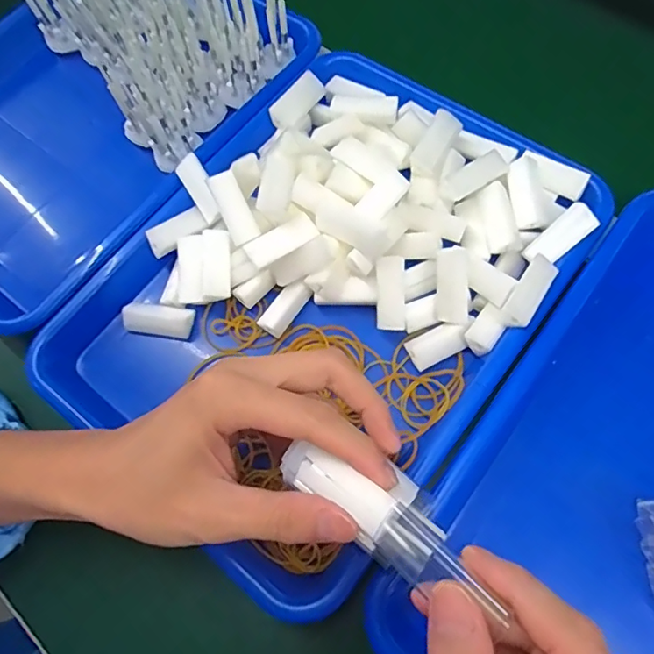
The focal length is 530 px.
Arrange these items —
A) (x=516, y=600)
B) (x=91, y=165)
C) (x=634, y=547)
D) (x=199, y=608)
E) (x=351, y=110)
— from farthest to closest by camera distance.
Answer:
1. (x=91, y=165)
2. (x=351, y=110)
3. (x=199, y=608)
4. (x=634, y=547)
5. (x=516, y=600)

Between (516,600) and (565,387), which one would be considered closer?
(516,600)

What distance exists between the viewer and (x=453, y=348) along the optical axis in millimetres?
331

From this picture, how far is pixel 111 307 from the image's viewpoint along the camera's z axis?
36.3 cm

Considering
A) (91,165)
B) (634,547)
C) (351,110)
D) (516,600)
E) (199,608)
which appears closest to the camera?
(516,600)

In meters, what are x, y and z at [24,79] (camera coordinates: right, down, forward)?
(-0.269, -0.221, 0.473)

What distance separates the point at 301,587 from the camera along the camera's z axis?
28.3 cm

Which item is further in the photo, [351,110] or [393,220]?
[351,110]

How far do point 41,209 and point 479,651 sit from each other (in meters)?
0.416

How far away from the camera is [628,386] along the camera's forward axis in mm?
324

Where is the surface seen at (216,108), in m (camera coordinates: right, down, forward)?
(-0.087, -0.172, 0.417)

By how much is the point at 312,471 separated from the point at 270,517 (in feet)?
0.085

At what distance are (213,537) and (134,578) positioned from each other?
0.440 feet

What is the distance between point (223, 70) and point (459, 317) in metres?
0.272

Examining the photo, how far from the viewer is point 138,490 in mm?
229

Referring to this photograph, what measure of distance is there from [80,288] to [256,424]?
0.659 feet

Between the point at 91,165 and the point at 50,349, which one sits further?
the point at 91,165

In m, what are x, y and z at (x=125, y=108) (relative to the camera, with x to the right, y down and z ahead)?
(-0.152, -0.165, 0.400)

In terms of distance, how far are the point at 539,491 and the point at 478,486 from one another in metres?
0.037

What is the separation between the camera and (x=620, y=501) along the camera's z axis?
0.299 meters

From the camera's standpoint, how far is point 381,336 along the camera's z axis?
34.7cm

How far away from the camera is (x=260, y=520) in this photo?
219 mm

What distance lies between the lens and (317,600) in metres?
0.272
